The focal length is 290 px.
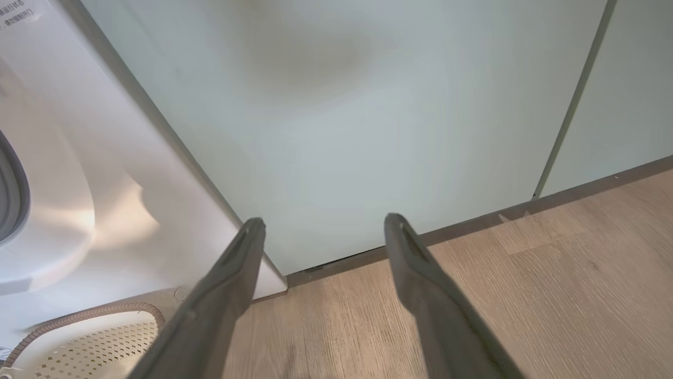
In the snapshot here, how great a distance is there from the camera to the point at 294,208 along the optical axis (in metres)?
0.36

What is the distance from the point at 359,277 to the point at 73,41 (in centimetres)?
48.3

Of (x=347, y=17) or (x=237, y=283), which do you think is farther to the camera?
(x=347, y=17)

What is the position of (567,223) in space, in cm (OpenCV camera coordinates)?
(40.9, 6.0, 52.3)

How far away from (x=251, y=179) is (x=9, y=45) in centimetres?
20.7

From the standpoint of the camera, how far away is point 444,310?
7.3cm

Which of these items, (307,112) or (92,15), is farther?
(307,112)

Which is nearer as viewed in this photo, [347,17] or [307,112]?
[347,17]

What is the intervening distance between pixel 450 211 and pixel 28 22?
1.584 feet

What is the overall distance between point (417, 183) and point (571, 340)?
1.007ft

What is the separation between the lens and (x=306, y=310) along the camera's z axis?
50.5 cm

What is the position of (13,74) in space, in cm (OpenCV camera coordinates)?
(-24.8, -8.8, 20.1)

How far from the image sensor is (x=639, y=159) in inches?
17.89

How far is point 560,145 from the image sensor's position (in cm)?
38.9

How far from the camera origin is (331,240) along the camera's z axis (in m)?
0.42

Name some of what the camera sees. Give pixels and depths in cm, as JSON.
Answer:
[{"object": "machine", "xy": [64, 152], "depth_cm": 25.3}]

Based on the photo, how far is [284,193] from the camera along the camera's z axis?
0.34 meters

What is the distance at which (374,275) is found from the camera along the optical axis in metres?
0.53
